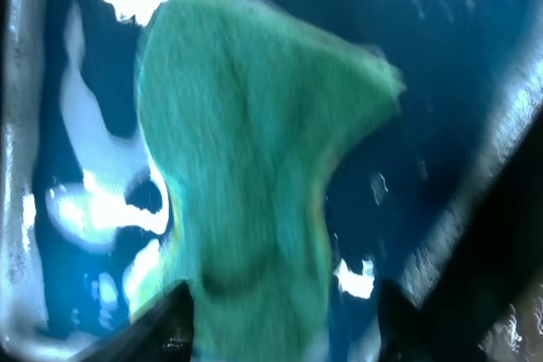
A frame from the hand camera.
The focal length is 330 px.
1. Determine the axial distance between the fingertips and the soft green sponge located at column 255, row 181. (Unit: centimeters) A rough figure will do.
3 cm ahead.
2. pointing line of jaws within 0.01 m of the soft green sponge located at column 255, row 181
no
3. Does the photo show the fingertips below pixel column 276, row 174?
Yes.
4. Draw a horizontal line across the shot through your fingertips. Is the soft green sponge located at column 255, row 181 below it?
No.
